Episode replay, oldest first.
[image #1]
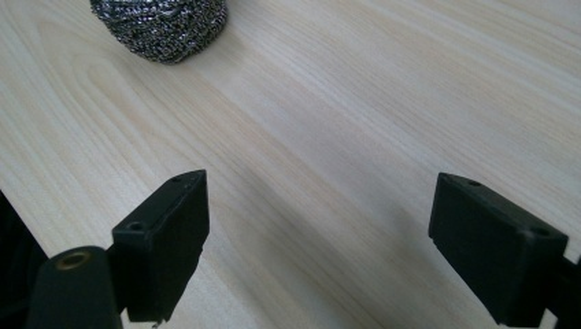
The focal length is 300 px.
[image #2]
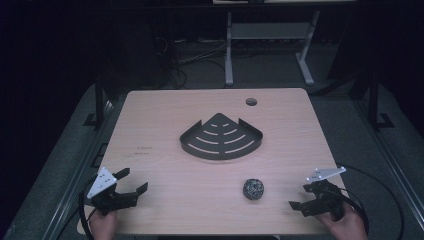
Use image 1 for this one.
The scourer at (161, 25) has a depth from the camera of 0.128 m.
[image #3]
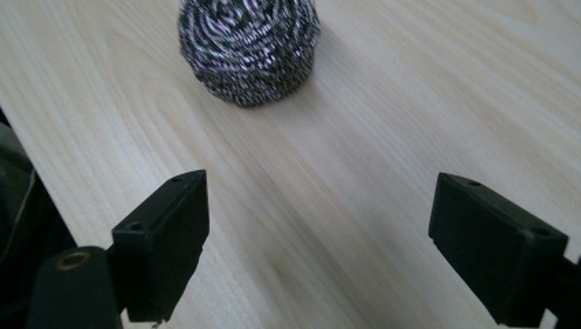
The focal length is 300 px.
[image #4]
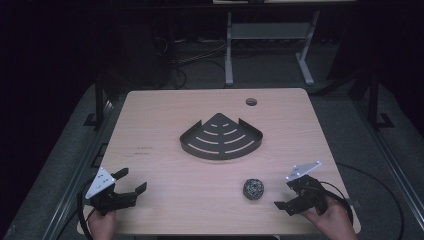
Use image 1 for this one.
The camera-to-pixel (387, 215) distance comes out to 0.120 m.
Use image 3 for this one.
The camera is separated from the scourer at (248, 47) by 0.112 m.
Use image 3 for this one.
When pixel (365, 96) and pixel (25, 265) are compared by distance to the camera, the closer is pixel (365, 96).
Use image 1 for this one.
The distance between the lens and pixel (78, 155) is 0.146 m.
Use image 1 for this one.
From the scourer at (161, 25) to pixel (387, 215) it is 0.125 m.
